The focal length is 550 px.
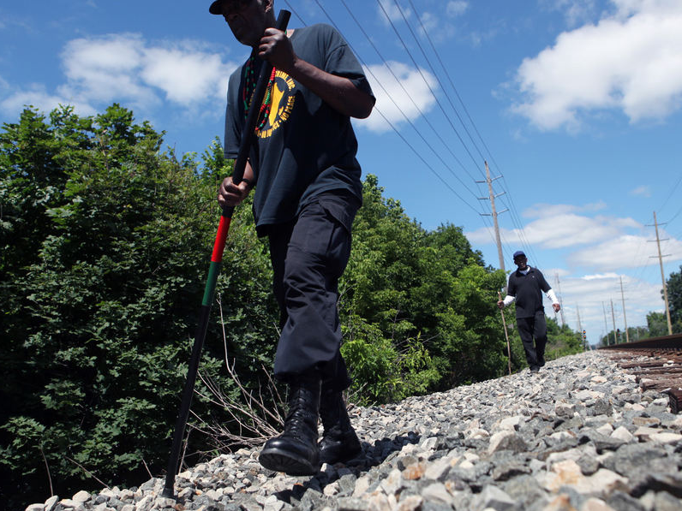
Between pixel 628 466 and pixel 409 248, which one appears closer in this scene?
pixel 628 466

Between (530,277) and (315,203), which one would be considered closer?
(315,203)

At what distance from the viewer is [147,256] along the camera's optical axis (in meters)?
5.89

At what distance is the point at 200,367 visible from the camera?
5.18m

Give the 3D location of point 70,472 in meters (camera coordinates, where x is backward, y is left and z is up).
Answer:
(-5.00, 2.38, -1.92)

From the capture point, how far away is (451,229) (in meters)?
42.0

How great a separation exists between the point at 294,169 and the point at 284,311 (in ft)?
2.42

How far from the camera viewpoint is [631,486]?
1299 millimetres

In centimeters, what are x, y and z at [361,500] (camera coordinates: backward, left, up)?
(-182, -7, -82)

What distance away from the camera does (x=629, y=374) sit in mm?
5716

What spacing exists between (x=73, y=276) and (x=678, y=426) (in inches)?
214

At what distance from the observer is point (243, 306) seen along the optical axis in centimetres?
617

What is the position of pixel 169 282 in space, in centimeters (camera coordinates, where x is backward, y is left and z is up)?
(-573, 175, -28)

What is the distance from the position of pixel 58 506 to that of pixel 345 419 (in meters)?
1.84

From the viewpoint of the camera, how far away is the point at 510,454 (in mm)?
1941

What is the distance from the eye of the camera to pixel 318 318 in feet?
7.61

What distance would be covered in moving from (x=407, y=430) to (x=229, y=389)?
2370 mm

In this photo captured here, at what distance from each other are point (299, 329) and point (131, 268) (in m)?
4.06

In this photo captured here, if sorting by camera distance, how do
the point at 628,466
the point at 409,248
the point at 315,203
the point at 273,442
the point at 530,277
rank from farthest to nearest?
the point at 409,248 > the point at 530,277 > the point at 315,203 > the point at 273,442 > the point at 628,466

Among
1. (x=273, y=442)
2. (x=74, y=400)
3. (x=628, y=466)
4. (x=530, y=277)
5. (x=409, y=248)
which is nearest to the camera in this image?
(x=628, y=466)

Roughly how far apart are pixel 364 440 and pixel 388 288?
11.9 m

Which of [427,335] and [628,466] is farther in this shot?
[427,335]

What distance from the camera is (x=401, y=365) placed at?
11941mm
